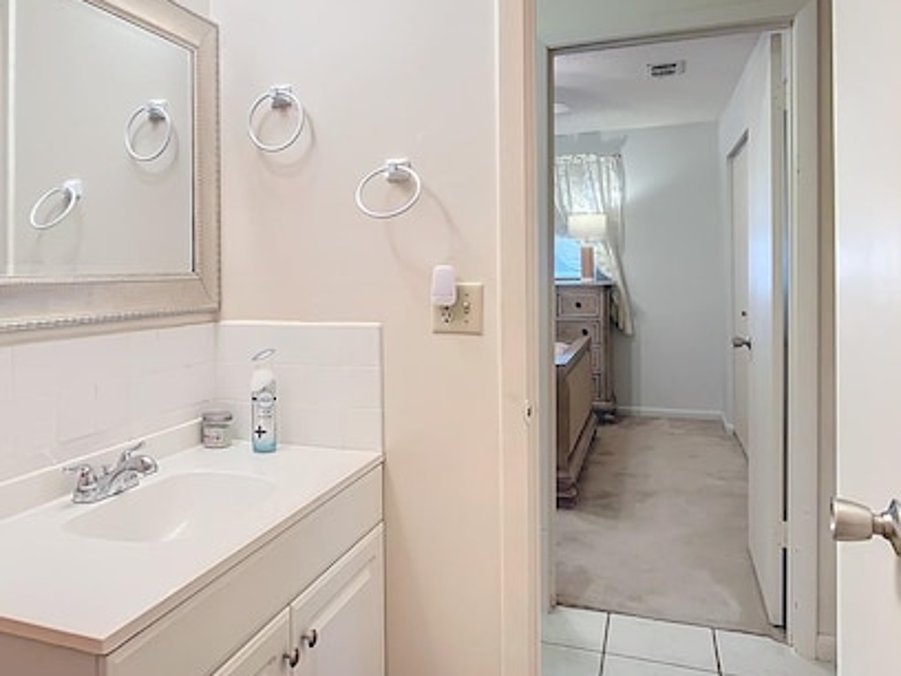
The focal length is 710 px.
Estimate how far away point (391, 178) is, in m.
1.637
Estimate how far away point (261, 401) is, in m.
1.677
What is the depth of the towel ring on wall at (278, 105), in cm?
175.1
